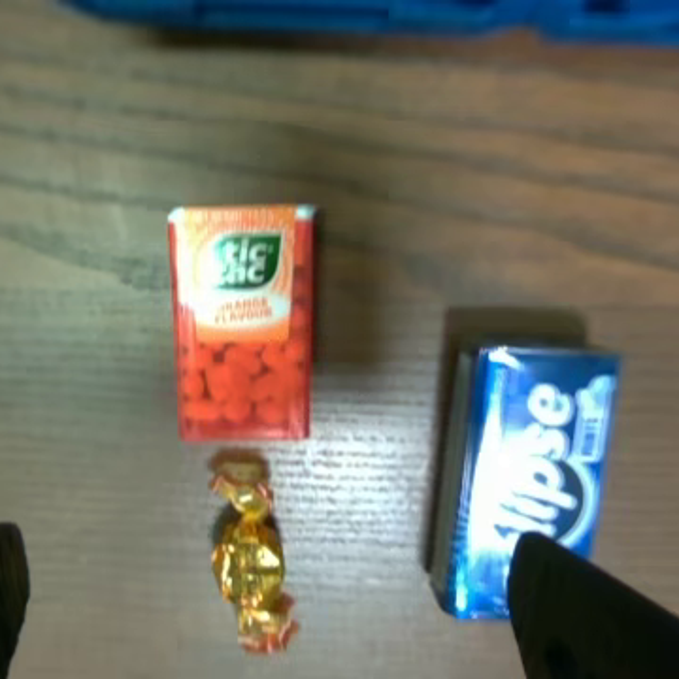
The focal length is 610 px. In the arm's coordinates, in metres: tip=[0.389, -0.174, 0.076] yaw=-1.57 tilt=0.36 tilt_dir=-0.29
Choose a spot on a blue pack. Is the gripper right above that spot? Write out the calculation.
Blue pack: pixel (523, 480)
Where the gripper would land: (245, 438)
Gap right in the image ≈ 0.072 m
Gap up in the image ≈ -0.008 m
Image right, in the arm's axes = (cos(yaw), sin(yaw)) = (cos(-1.57), sin(-1.57)) = (0.001, -1.000)
Image up, in the arm's axes = (-sin(yaw), cos(yaw)) = (1.000, 0.001)
Move = gap right · image right + gap up · image up = 0.072 · (0.001, -1.000) + (-0.008) · (1.000, 0.001) = (-0.008, -0.072) m
Goal = tip + move = (0.389, -0.174) + (-0.008, -0.072) = (0.381, -0.246) m
Distance to move = √((-0.008)² + (-0.072)²) = 0.072 m
Lined up (within 0.02 m)? 0.072 ≥ 0.02, so no
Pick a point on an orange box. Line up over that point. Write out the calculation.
Orange box: pixel (240, 321)
Where the gripper would land: (245, 438)
Gap right in the image ≈ -0.002 m
Gap up in the image ≈ 0.033 m
Image right, in the arm's axes = (cos(yaw), sin(yaw)) = (cos(-1.57), sin(-1.57)) = (0.001, -1.000)
Image up, in the arm's axes = (-sin(yaw), cos(yaw)) = (1.000, 0.001)
Move = gap right · image right + gap up · image up = -0.002 · (0.001, -1.000) + 0.033 · (1.000, 0.001) = (0.033, 0.002) m
Goal = tip + move = (0.389, -0.174) + (0.033, 0.002) = (0.422, -0.172) m
Distance to move = √(0.033² + 0.002²) = 0.033 m
Lined up before the move (within 0.02 m)? 0.033 ≥ 0.02, so no
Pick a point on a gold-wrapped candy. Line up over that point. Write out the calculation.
Gold-wrapped candy: pixel (249, 578)
Where the gripper would land: (245, 438)
Gap right in the image ≈ 0.001 m
Gap up in the image ≈ -0.043 m
Image right, in the arm's axes = (cos(yaw), sin(yaw)) = (cos(-1.57), sin(-1.57)) = (0.001, -1.000)
Image up, in the arm's axes = (-sin(yaw), cos(yaw)) = (1.000, 0.001)
Move = gap right · image right + gap up · image up = 0.001 · (0.001, -1.000) + (-0.043) · (1.000, 0.001) = (-0.043, -0.001) m
Goal = tip + move = (0.389, -0.174) + (-0.043, -0.001) = (0.346, -0.175) m
Distance to move = √((-0.043)² + (-0.001)²) = 0.043 m
Lined up before the move (within 0.02 m)? 0.043 ≥ 0.02, so no
